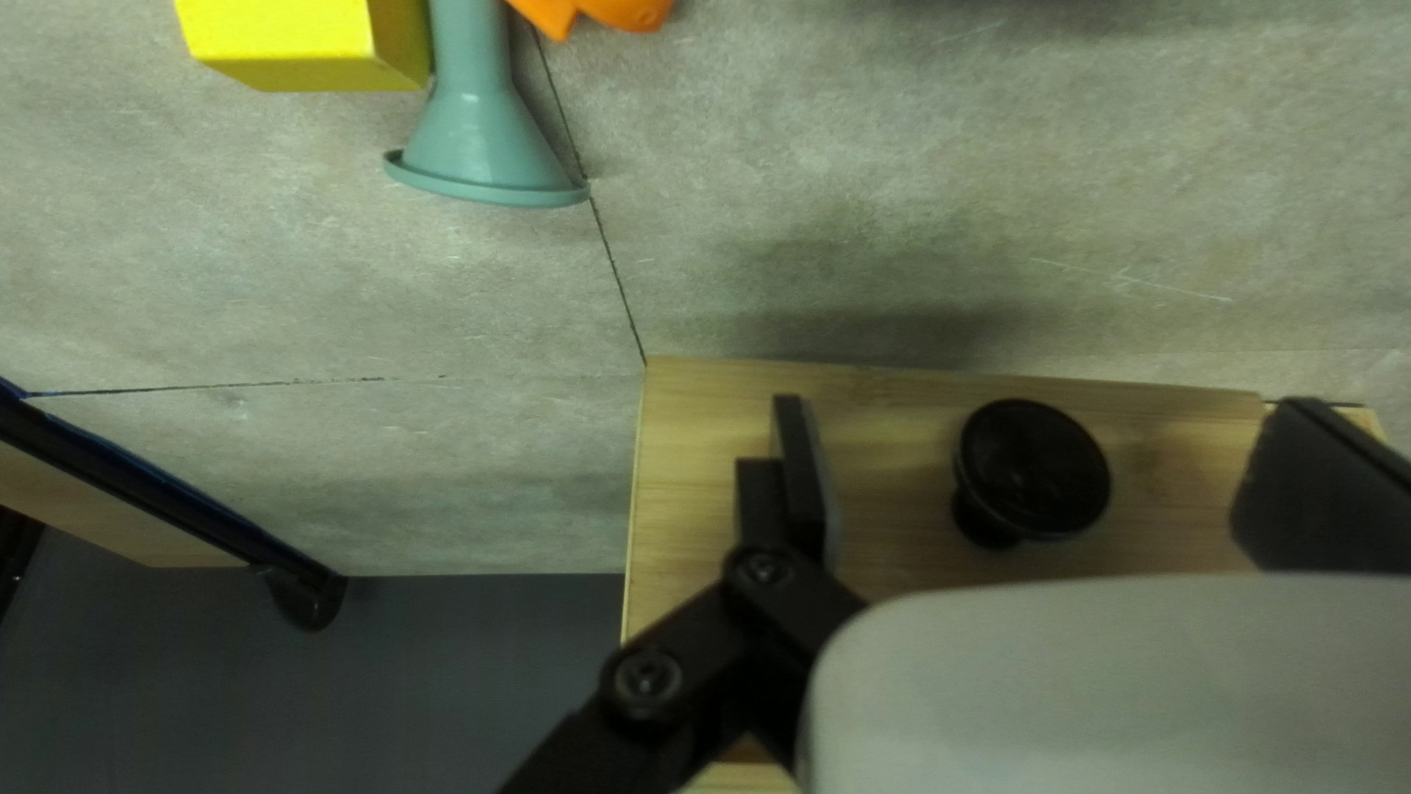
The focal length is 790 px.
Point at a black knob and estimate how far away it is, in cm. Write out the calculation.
Location: (1035, 470)
Edges: (954, 474), (1110, 474)
Size in pixels = 1110 - 954 = 156 px
Real size ~ 3.1 cm
Depth = focal length * real size / size in pixels = 790 * 3.1 / 156 = 15.7 cm
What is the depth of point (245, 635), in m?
0.668
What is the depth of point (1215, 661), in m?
0.072
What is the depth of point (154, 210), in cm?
26.5
